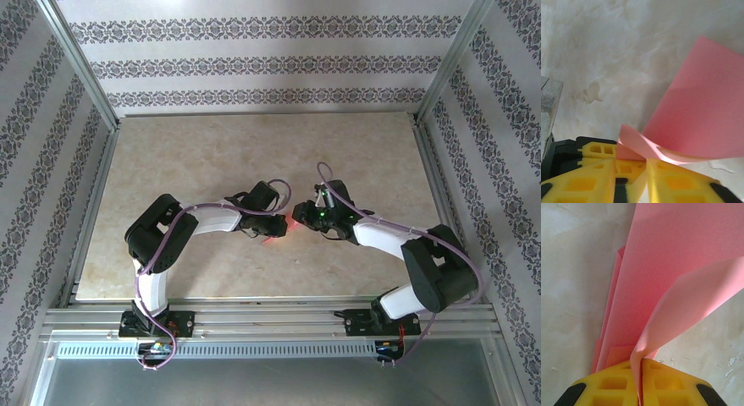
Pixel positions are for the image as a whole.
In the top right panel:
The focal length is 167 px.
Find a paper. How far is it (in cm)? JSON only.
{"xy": [706, 114], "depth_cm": 11.3}
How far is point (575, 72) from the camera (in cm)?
24.6
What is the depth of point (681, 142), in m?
0.13
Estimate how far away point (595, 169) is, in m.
0.07
